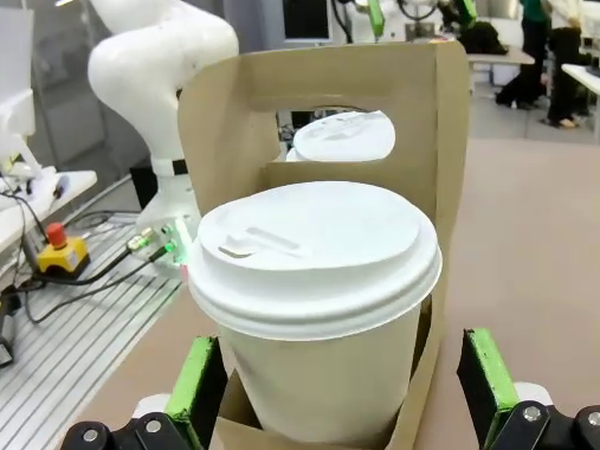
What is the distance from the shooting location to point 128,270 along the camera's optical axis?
743 millimetres

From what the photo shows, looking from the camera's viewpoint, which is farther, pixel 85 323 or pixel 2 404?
pixel 85 323

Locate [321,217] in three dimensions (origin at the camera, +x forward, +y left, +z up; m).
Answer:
(0.137, -0.007, 0.002)

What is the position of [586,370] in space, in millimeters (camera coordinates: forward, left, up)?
(260, -213, -108)

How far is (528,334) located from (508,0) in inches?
243.95

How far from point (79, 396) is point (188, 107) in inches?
19.72

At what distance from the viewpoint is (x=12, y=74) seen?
91.5 cm

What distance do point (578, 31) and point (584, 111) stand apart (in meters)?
1.030

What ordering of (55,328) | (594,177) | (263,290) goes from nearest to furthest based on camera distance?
(263,290) → (594,177) → (55,328)

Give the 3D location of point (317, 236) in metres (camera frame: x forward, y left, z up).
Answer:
(0.126, -0.005, -0.003)

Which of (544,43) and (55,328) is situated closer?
(55,328)

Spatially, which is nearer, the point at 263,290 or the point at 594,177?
the point at 263,290

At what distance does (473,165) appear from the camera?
627 millimetres

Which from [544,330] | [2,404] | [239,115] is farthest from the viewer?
[2,404]

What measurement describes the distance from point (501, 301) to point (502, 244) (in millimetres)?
99

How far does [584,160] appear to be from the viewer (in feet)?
1.992

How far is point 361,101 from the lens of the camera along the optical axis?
174 millimetres

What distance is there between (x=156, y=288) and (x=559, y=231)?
0.610 metres

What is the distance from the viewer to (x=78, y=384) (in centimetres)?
51.5

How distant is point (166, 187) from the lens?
0.695m

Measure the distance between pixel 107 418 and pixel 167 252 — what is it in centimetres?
45.4

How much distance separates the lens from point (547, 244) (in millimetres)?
413

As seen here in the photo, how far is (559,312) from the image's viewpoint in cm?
32.2
